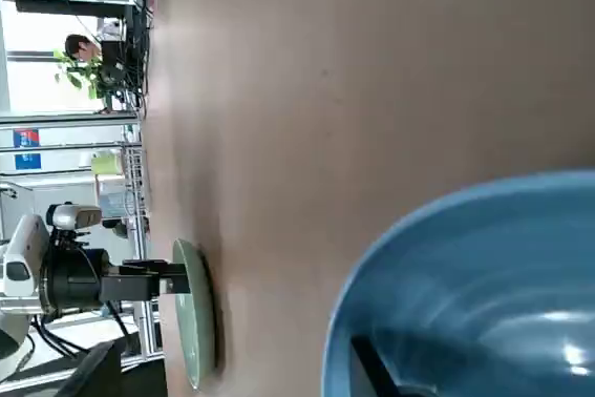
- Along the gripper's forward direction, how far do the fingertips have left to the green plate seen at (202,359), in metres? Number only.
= 0.306
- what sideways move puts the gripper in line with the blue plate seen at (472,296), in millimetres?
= 70 to the right
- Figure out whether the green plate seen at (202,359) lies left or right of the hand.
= left
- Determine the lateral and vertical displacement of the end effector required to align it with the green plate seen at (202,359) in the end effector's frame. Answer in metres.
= 0.062 to the left, 0.169 down
